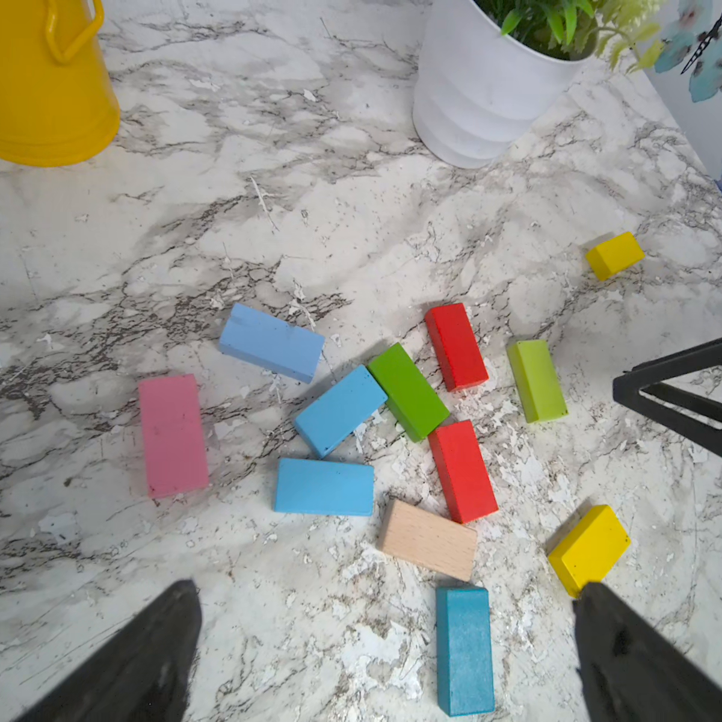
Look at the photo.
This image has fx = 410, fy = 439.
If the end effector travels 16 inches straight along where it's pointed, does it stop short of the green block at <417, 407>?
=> nope
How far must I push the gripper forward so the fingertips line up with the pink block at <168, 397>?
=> 5.2 inches
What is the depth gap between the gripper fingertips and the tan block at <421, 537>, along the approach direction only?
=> 4.5 inches
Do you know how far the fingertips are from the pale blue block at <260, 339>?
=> 7.4 inches
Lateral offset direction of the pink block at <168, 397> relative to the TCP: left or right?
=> left
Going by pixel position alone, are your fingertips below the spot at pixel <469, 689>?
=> nope
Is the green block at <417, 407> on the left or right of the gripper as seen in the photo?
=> right
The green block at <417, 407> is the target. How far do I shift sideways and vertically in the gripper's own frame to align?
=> 0.9 inches to the right, then 2.3 inches down
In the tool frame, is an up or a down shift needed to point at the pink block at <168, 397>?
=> down
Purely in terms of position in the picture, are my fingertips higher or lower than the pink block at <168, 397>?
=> lower
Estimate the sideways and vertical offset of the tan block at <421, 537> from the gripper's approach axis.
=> 0.9 inches to the right, then 4.4 inches down
